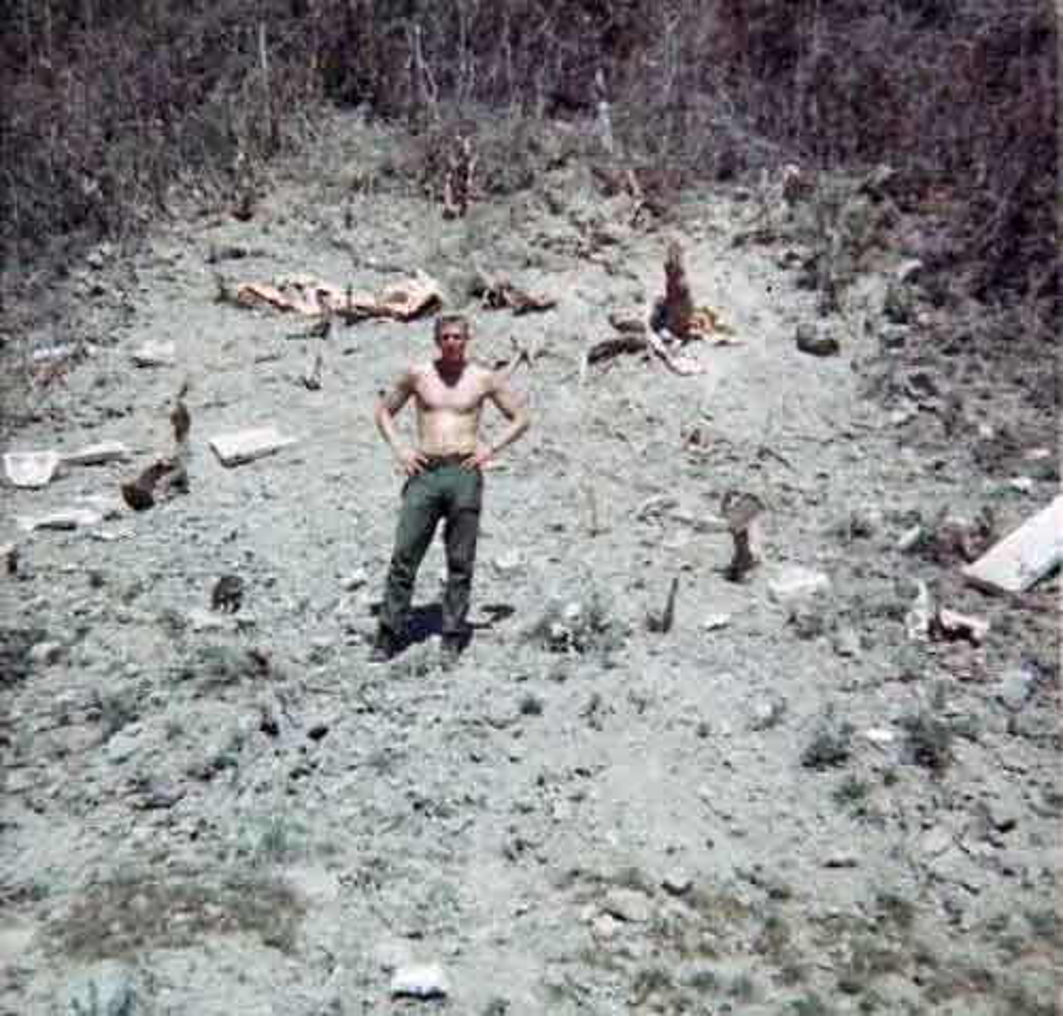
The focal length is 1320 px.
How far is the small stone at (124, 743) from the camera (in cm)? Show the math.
Endpoints: (107, 760), (140, 730)
True size ≈ 18.2 cm
Size in pixels = √((140 - 107)² + (760 - 730)²) = 45 px
Distance from the camera = focal length · true size / size in pixels = 1320 · 18.2 / 45 = 533.9 cm
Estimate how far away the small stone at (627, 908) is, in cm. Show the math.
Endpoints: (602, 900), (652, 910)
True size ≈ 17.9 cm
Size in pixels = √((652 - 602)² + (910 - 900)²) = 51 px
Distance from the camera = focal length · true size / size in pixels = 1320 · 17.9 / 51 = 463.3 cm
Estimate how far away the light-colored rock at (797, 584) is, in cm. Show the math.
Endpoints: (767, 592), (825, 573)
True size ≈ 30.5 cm
Size in pixels = √((825 - 767)² + (592 - 573)²) = 61 px
Distance from the camera = focal length · true size / size in pixels = 1320 · 30.5 / 61 = 660.0 cm
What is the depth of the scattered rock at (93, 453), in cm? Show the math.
Endpoints: (64, 459), (129, 448)
True size ≈ 38.1 cm
Size in pixels = √((129 - 64)² + (459 - 448)²) = 66 px
Distance from the camera = focal length · true size / size in pixels = 1320 · 38.1 / 66 = 762.0 cm
